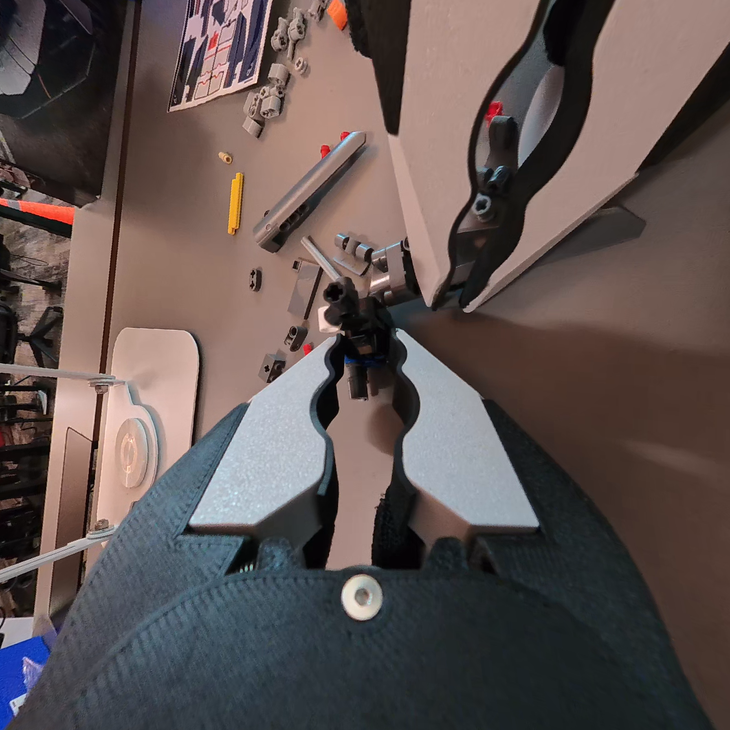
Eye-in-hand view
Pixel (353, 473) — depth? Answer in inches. 7in
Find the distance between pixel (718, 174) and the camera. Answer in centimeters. 10cm
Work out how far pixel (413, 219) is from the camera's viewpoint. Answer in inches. 4in
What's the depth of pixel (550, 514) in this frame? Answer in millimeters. 64mm
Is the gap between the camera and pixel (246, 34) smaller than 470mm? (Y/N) Y
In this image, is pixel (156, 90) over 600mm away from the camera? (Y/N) N
